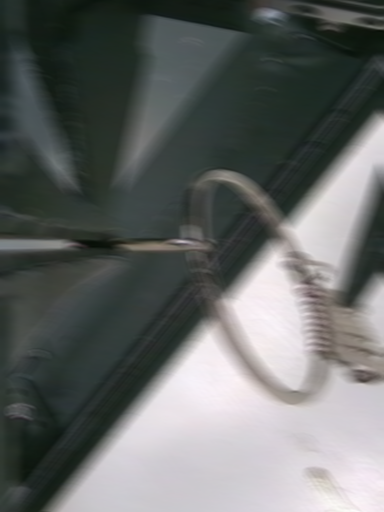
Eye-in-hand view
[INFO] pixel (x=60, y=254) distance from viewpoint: 10 cm.
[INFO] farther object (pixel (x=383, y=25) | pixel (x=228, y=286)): Pixel (x=228, y=286).
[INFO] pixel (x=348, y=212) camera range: 38 cm.
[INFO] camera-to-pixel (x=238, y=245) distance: 42 cm.
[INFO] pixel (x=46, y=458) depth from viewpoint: 45 cm.
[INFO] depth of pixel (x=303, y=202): 40 cm.
